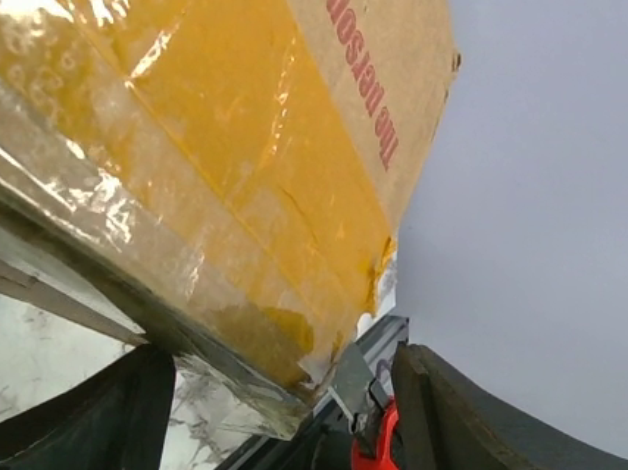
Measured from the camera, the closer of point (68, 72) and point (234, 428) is point (68, 72).
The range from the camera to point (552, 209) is 67.9 centimetres.
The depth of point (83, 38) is 6.4 centimetres.
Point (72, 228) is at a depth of 6.5 centimetres.
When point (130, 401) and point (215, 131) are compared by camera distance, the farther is point (130, 401).
